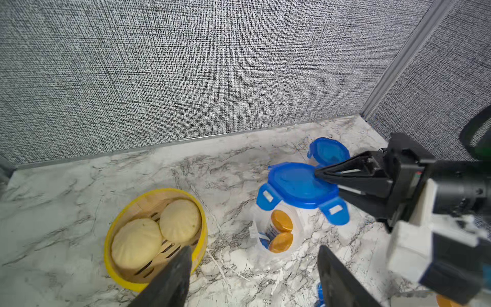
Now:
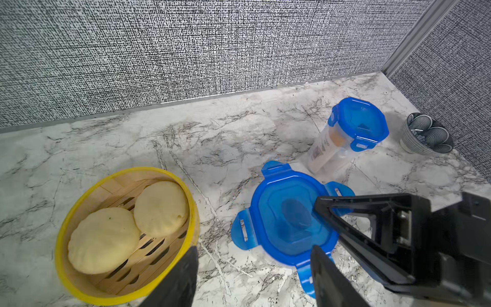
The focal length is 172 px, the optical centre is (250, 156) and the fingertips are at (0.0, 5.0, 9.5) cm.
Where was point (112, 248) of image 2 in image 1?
[143, 249]
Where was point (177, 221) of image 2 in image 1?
[192, 229]
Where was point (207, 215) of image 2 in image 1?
[214, 229]
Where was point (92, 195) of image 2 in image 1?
[129, 209]
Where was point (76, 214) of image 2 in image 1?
[118, 222]
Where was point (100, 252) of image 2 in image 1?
[134, 251]
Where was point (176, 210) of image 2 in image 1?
[191, 221]
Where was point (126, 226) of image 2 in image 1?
[154, 232]
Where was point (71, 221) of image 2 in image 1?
[114, 227]
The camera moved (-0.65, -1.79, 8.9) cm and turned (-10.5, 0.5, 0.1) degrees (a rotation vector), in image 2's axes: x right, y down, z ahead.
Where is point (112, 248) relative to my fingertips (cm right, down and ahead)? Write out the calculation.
Match in image 1: (143, 249)
Lens distortion: small
Without the rotation = (143, 249) rotated by (10.5, -0.5, -0.1) degrees = (149, 212)
Shift in x = 149 - 112 = 37 px
Pixels from centre = 149 - 250 = -101 px
Depth = (focal length * move right - pixels from centre * move ahead) / shift = (172 * (-0.65) - (-101) * 8.9) / 37 = (-111.8 - (-898.9)) / 37 = 787.1 / 37 = 21.3 cm
Right of the camera ≈ -17.3 cm
Down from the camera ≈ 10.8 cm
From the fingertips = (right, down, depth) - fingertips = (-17.3, 10.8, 21.3) - (0.0, 5.0, 9.5) = (-17.3, 5.8, 11.8) cm
Between the fingers? no
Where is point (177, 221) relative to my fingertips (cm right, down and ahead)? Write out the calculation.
Match in image 1: (192, 229)
Lens distortion: small
Without the rotation = (192, 229) rotated by (10.5, -0.5, -0.1) degrees = (194, 194)
Shift in y = 194 - 221 = -27 px
Pixels from centre = 194 - 156 = 38 px
Depth = (focal length * move down - pixels from centre * move ahead) / shift = (172 * (-1.79) - 38 * 8.9) / (-27) = (-307.88 - 338.2) / (-27) = -646.08 / (-27) = 23.9 cm
Right of the camera ≈ -10.2 cm
Down from the camera ≈ 8.5 cm
From the fingertips = (right, down, depth) - fingertips = (-10.2, 8.5, 23.9) - (0.0, 5.0, 9.5) = (-10.2, 3.5, 14.4) cm
Between the fingers? no
